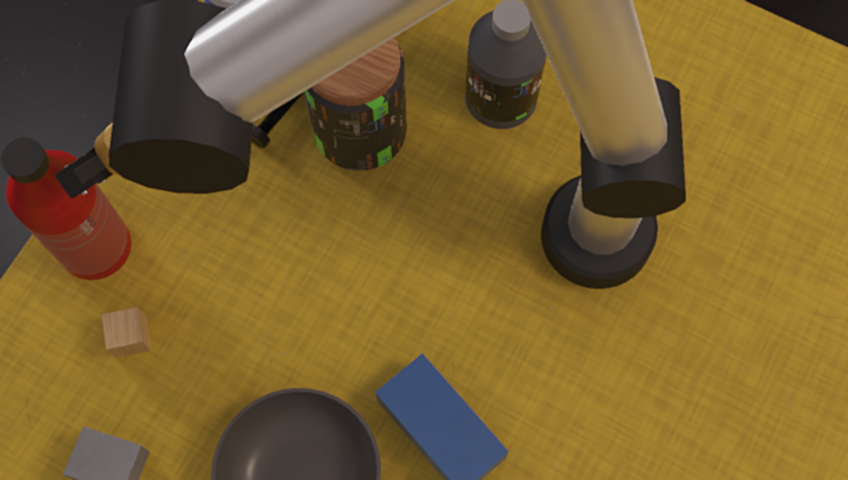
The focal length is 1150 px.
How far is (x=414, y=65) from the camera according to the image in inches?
41.03

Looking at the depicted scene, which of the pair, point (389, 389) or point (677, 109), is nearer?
point (677, 109)

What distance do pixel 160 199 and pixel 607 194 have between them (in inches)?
16.24

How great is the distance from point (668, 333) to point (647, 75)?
326 millimetres

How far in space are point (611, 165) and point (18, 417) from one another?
0.522 meters

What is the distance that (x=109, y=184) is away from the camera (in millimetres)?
1004

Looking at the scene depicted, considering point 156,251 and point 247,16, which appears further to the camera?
point 156,251

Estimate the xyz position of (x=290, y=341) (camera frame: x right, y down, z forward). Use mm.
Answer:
(-111, 84, 955)

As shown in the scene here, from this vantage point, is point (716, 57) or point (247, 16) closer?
point (247, 16)

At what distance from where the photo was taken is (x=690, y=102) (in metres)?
1.029

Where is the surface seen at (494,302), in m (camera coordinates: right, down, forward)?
(0.059, 0.053, 0.966)

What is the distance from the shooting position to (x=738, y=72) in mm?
1039

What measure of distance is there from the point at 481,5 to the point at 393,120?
7.42 inches

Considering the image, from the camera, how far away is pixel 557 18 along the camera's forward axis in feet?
1.958

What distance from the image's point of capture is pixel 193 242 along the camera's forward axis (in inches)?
38.79

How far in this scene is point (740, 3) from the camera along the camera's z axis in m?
1.063

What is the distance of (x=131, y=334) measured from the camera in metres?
0.927
